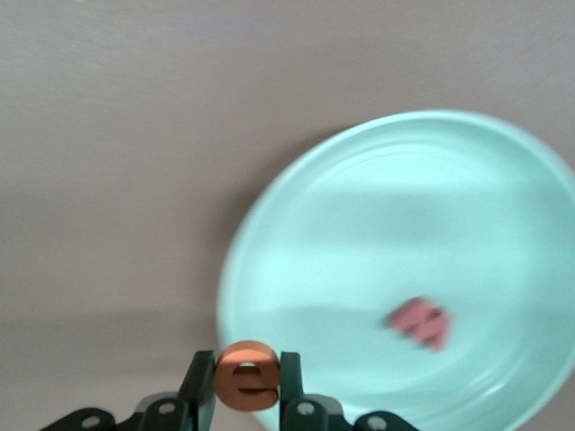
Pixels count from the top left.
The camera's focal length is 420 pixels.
the spot at (158, 47) z distance from camera:
202 millimetres.
the spot at (14, 348) z distance from camera:
225 millimetres.
the spot at (60, 252) z distance from camera:
217 millimetres.
the spot at (521, 198) z distance from camera:
227 millimetres.
the spot at (161, 229) z distance from camera:
220 millimetres.
